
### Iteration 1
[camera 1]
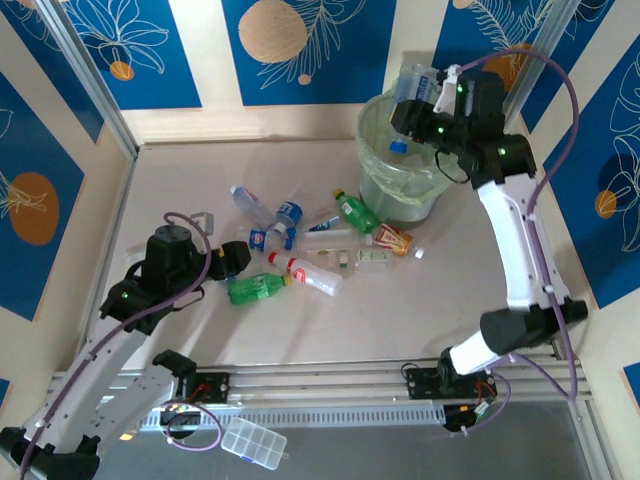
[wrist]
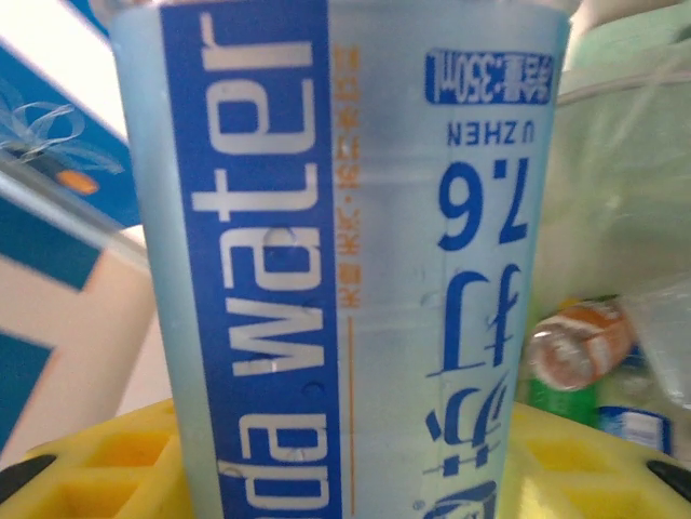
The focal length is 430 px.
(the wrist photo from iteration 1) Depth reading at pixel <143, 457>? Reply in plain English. Maybe 7 cm.
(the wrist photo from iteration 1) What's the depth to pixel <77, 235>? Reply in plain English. Estimated at 81 cm.

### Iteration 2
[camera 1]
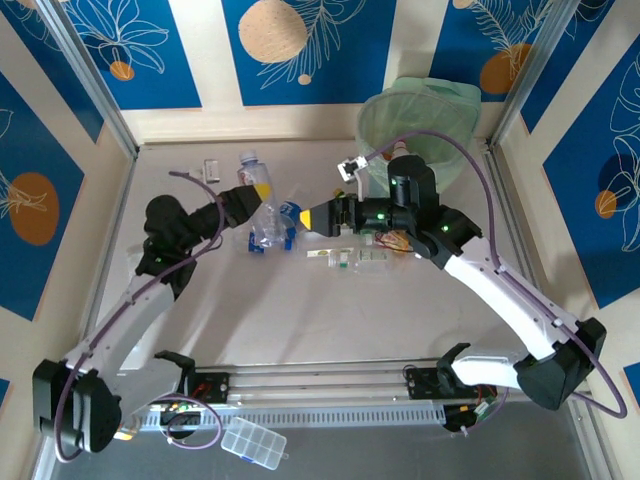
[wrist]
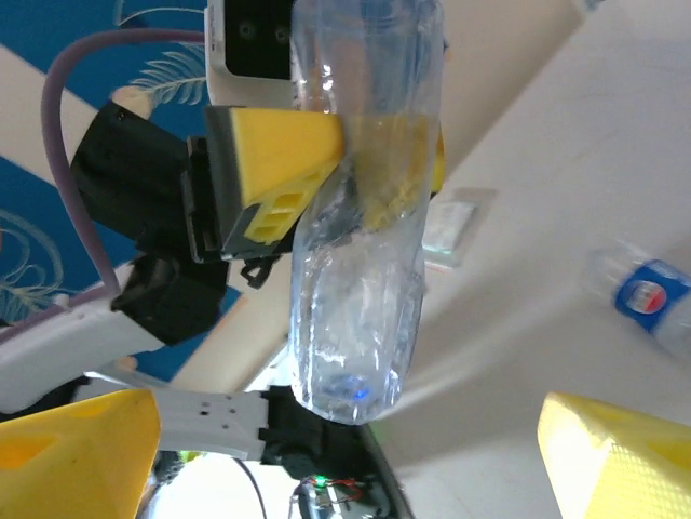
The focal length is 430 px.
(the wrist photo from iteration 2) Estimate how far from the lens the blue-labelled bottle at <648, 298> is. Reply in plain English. Estimated at 34 cm.
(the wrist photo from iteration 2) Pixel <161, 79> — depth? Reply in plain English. Maybe 58 cm.
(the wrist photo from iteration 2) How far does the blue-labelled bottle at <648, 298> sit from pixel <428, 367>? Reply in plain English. Estimated: 26 cm.
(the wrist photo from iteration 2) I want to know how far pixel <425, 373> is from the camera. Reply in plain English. 53 cm from the camera.
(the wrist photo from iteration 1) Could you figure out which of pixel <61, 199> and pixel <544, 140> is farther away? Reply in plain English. Pixel <61, 199> is further.
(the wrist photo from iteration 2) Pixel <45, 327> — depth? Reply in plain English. It's roughly 33 cm from the lens.
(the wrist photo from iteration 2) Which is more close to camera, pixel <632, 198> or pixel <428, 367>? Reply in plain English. Pixel <632, 198>.
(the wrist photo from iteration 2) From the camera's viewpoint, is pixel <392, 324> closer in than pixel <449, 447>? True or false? True.
